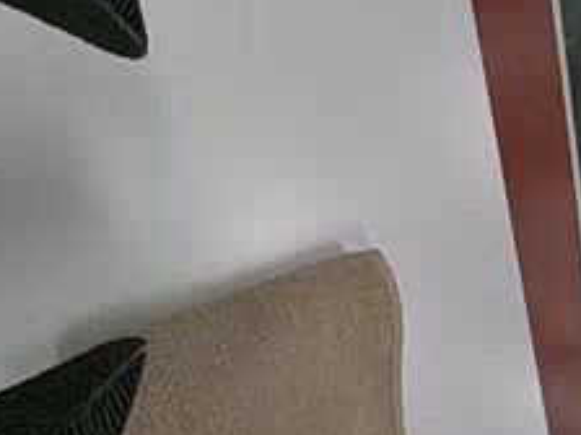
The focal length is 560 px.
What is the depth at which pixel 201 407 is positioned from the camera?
26.5 cm

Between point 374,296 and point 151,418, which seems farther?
point 374,296

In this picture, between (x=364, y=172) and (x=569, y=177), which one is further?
(x=569, y=177)

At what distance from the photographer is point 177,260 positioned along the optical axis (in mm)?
262

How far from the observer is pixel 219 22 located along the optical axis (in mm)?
270

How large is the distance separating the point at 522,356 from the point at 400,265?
0.238 meters

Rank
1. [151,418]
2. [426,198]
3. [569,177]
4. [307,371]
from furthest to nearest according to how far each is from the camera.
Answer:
[569,177] > [426,198] > [307,371] > [151,418]

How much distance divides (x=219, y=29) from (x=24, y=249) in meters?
0.129

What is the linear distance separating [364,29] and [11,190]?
0.719ft

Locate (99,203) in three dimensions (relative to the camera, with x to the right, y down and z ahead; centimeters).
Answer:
(-7.5, -0.6, 23.7)

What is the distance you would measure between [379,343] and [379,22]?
203mm

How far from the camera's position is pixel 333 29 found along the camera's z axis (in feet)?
1.060

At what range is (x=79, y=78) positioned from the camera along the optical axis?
8.97 inches

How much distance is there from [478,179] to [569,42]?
274.0 centimetres

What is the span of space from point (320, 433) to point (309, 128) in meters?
0.172

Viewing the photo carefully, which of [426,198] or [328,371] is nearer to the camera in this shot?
[328,371]

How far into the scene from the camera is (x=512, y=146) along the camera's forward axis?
91.47 inches

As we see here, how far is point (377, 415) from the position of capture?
1.154 feet

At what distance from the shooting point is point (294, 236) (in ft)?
1.020

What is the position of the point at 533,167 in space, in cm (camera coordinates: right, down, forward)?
(112.9, -23.5, 248.4)

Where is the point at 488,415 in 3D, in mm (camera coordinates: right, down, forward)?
(177, 177, 486)

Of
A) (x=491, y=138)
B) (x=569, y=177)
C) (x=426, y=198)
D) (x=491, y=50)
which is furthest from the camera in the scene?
(x=569, y=177)

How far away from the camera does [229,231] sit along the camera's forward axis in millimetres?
281
